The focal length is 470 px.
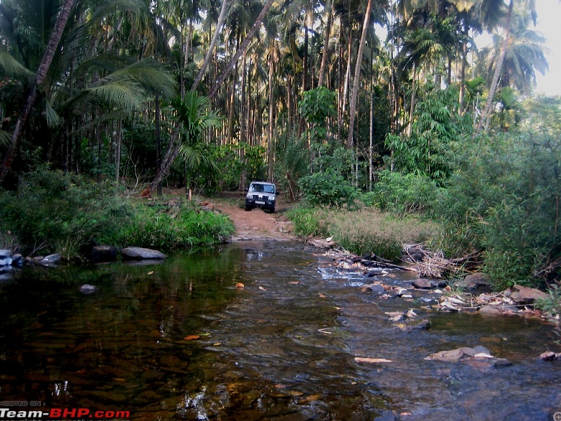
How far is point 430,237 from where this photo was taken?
1172 centimetres

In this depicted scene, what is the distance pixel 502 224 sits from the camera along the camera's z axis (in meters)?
8.11

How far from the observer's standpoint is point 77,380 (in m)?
4.35

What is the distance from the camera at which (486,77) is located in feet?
114

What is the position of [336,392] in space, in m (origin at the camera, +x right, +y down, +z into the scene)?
(0.51, 1.65, 4.30)

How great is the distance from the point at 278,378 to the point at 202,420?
108cm

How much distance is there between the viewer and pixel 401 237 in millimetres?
12296

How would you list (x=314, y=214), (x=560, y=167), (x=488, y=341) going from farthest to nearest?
(x=314, y=214), (x=560, y=167), (x=488, y=341)

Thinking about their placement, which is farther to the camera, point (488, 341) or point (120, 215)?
point (120, 215)

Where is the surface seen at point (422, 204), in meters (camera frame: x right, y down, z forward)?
(5.23, -0.21, 17.41)

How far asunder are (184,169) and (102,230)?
13.9m

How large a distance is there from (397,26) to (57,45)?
21.2 m

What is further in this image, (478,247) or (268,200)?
(268,200)

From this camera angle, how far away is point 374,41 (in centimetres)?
2750

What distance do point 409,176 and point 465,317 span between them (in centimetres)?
1324

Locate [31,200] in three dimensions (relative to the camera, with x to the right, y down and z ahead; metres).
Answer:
(-6.11, -0.25, 11.70)

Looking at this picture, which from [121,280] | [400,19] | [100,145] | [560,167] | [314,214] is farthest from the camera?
[400,19]

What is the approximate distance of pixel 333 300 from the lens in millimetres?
8037

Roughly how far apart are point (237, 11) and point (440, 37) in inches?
453

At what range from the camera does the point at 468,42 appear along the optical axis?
94.1ft

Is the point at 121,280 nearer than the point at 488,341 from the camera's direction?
No

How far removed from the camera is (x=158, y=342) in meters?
5.61

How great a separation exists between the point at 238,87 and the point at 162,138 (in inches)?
848
